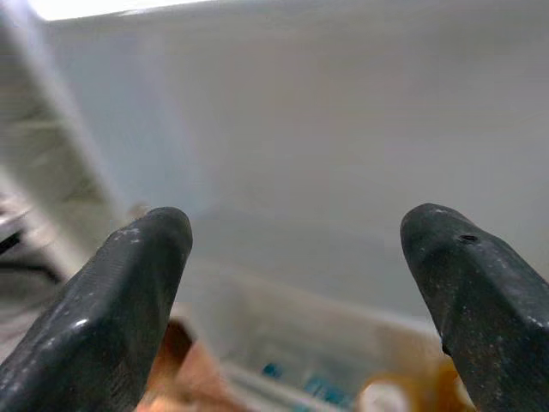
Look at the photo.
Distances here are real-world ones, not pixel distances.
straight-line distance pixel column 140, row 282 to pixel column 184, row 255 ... 3.1 centimeters
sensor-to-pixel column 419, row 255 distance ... 9.2 centimeters
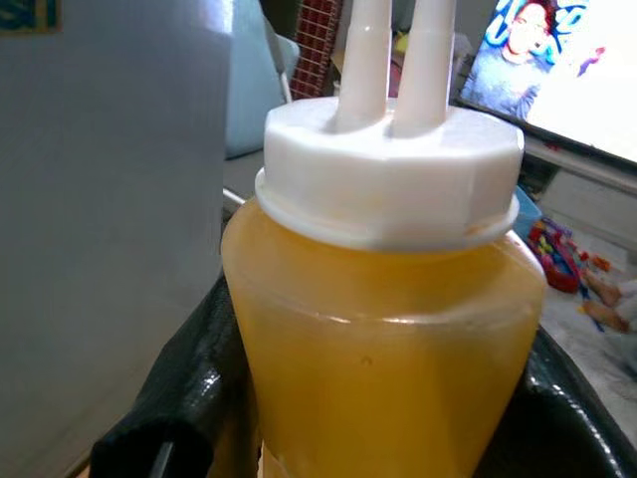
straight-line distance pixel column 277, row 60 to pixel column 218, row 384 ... 118.7 centimeters
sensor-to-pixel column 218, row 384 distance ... 5.5 centimeters
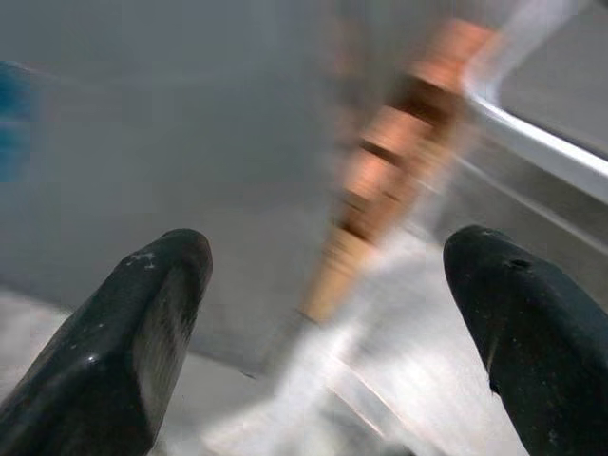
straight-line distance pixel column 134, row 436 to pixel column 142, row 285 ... 2.5 centimeters
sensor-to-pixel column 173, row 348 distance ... 7.7 centimeters
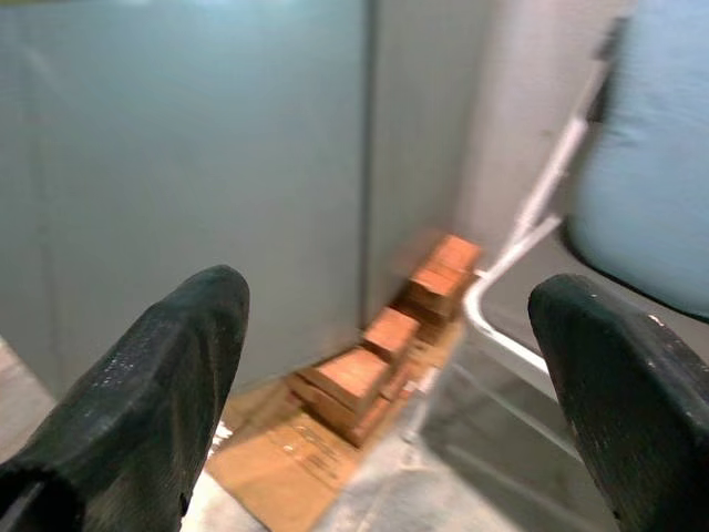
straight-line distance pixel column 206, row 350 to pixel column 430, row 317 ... 94.3 centimeters
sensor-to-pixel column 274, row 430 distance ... 89.5 centimeters
